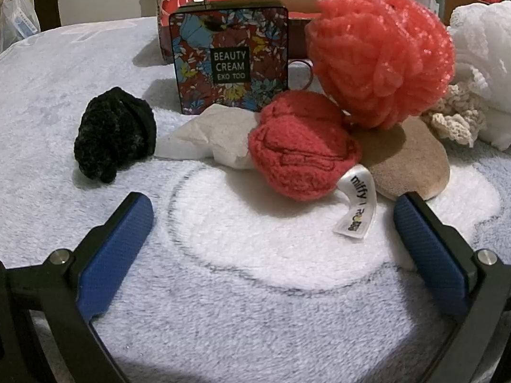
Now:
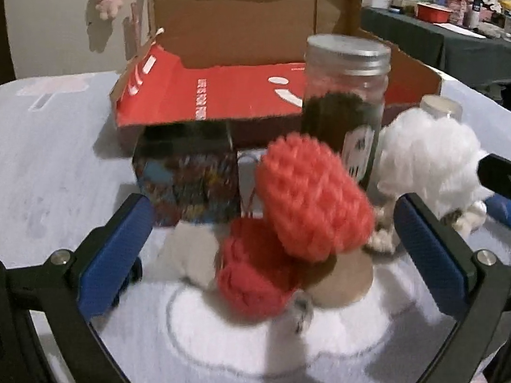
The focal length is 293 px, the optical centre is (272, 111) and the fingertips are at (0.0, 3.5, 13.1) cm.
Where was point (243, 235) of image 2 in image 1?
[288, 95]
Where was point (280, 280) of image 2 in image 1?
[334, 141]
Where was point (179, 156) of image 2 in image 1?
[222, 10]
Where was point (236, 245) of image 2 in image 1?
[279, 104]
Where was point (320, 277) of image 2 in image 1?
[385, 154]
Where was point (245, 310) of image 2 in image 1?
[282, 187]
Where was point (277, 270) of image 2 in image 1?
[331, 128]
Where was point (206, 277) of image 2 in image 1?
[236, 151]
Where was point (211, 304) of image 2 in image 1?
[236, 186]
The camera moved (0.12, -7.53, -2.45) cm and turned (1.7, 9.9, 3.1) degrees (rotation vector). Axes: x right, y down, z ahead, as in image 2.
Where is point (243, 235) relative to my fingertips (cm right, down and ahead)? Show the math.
Same point in image 1: (288, 95)
Lens distortion: small
Corrected for the turn = (288, 95) rotated by (-1.7, -9.9, -3.1) degrees = (237, 104)
Shift in y = 104 - 235 = -131 px
Pixels from centre = 104 - 111 = -7 px
Depth = (focal length * move down - pixels from centre * move ahead) / shift = (293 * (-7.53) - (-7) * (-2.45)) / (-131) = (-2206.29 - 17.15) / (-131) = -2223.44 / (-131) = 17.0 cm
Right of the camera ~ -1.8 cm
Down from the camera ~ 7.7 cm
Offset = (right, down, depth) - fingertips = (-1.8, 7.7, 17.0) - (0.0, 3.5, 13.1) = (-1.8, 4.2, 3.9) cm
Between the fingers? no
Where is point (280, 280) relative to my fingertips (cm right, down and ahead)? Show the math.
Same point in image 1: (334, 141)
Lens distortion: too large to triangulate
Estimated depth ~ 13.4 cm
Right of the camera ~ 0.4 cm
Down from the camera ~ 8.8 cm
Offset = (right, down, depth) - fingertips = (0.4, 8.8, 13.4) - (0.0, 3.5, 13.1) = (0.4, 5.3, 0.3) cm
Between the fingers? no
